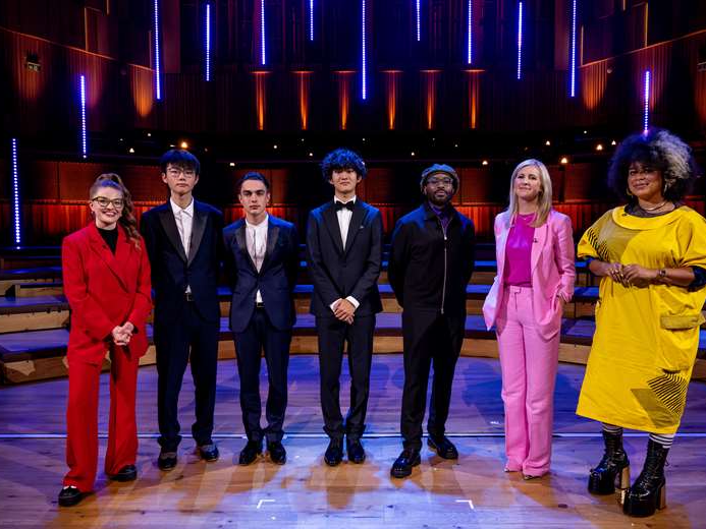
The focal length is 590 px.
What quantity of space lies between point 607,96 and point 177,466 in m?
9.87

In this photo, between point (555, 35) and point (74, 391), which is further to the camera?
point (555, 35)

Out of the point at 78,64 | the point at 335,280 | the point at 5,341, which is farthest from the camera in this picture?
the point at 78,64

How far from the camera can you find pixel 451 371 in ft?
10.1

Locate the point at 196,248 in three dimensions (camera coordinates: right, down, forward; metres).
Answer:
(-0.80, -0.08, 3.01)

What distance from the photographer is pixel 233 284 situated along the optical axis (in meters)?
3.10

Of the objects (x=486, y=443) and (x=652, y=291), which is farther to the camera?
(x=486, y=443)

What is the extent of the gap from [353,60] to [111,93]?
4393 mm

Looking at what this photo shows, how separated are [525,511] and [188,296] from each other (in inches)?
73.7

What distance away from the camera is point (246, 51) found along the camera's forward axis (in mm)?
11247

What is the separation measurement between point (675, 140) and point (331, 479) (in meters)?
2.18

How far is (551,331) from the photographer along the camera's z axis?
275cm

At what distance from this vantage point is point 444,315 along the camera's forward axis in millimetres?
2979

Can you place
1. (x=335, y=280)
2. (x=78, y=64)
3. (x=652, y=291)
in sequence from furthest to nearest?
(x=78, y=64), (x=335, y=280), (x=652, y=291)

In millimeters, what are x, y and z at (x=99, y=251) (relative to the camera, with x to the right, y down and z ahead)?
(-1149, -58, 2696)

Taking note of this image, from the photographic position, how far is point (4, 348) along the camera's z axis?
15.5 ft

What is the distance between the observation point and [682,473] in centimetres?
289

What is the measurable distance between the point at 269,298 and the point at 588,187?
27.5 feet

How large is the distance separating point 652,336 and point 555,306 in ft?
1.49

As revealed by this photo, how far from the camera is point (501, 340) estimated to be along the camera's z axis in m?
2.90

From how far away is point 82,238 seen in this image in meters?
2.67

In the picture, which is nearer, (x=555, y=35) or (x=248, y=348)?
(x=248, y=348)

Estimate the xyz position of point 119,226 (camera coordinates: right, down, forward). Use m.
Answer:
(-1.10, -0.18, 2.81)
